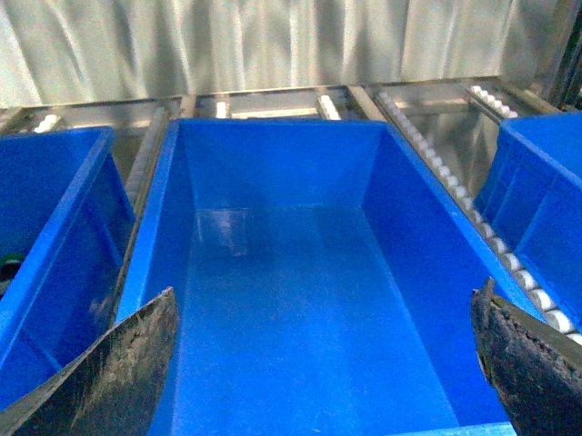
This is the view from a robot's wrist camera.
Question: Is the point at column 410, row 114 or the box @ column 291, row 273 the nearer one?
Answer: the box @ column 291, row 273

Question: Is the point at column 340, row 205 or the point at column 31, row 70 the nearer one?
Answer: the point at column 340, row 205

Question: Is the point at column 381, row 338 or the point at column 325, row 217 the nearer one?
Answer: the point at column 381, row 338

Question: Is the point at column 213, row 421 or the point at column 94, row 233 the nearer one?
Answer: the point at column 213, row 421

